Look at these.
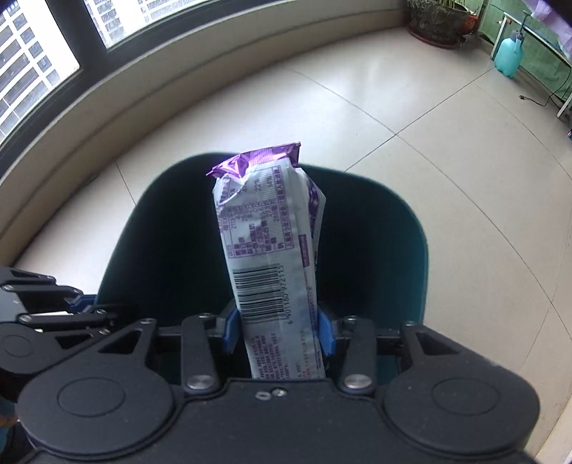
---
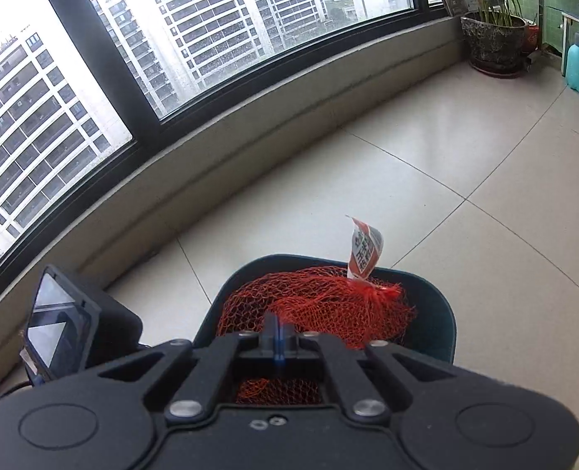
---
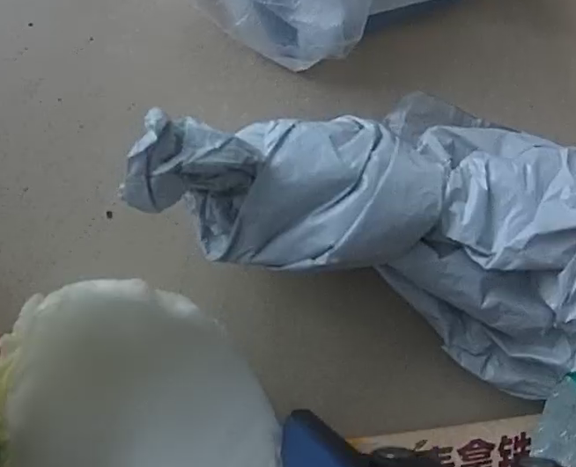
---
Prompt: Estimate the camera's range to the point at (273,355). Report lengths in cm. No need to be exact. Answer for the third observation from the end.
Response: approx. 13 cm

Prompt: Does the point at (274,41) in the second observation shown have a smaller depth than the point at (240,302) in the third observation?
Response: no

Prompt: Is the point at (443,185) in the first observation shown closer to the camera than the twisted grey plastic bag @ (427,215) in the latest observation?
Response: no

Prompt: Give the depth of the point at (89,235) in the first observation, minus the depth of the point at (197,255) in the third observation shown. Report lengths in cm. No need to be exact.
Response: 32 cm

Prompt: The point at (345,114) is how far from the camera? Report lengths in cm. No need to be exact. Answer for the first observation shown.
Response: approx. 60 cm

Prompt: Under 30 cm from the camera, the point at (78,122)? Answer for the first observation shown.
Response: no

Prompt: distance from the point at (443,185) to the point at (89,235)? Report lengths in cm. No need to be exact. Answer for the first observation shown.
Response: approx. 83 cm

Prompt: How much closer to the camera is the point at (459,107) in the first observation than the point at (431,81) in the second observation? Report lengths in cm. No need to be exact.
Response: 38 cm

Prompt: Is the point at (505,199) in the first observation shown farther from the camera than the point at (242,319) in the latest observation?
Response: yes

